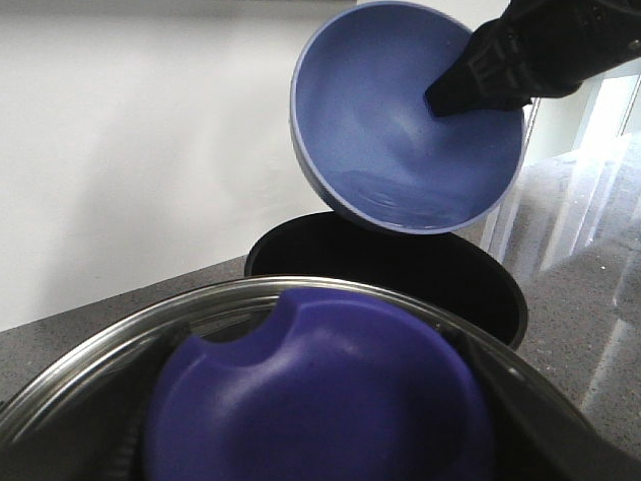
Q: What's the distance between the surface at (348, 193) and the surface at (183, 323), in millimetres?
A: 177 mm.
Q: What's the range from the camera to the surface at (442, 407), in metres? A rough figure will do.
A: 0.09 m.
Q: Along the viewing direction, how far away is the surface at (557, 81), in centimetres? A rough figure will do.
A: 27 cm.
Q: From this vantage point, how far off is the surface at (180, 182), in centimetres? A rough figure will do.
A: 48 cm.
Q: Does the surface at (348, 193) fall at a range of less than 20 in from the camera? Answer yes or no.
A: Yes.
